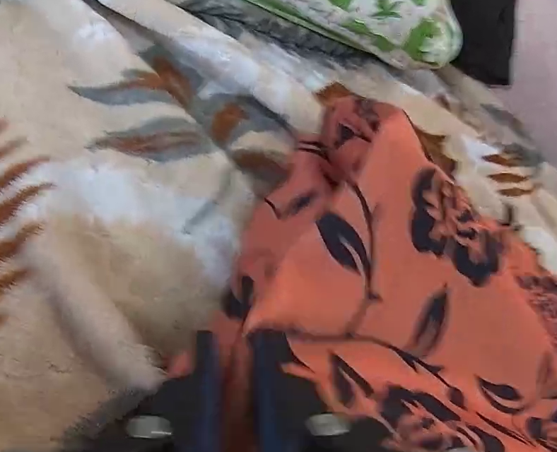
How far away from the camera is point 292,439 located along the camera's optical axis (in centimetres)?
7.7

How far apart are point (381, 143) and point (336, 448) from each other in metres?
0.119

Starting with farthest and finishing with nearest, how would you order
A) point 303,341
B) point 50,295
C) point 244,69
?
point 244,69
point 50,295
point 303,341

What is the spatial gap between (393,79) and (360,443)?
1.242ft

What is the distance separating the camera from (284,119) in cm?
28.0

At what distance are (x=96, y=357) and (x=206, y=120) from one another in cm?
16.0

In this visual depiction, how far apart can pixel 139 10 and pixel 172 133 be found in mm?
125

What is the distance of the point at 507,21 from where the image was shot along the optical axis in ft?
1.282

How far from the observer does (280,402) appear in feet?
0.292

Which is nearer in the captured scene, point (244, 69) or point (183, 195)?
point (183, 195)

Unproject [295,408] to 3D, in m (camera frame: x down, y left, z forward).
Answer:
(0.039, -0.004, 0.087)

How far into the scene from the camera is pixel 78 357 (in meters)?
0.145

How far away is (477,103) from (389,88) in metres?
0.119

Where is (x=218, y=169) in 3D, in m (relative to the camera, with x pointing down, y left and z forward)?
(-0.029, 0.031, 0.224)

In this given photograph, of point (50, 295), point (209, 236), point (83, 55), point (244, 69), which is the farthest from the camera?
point (244, 69)

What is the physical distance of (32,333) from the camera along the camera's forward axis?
14.2 cm

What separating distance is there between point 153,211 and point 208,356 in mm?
107

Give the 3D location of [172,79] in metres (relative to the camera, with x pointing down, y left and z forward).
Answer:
(-0.096, 0.068, 0.267)

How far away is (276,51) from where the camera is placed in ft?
1.055

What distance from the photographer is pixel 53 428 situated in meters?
0.125

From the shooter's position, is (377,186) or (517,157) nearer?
(377,186)

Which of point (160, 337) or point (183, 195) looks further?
point (183, 195)

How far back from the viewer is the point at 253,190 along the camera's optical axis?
0.235 m
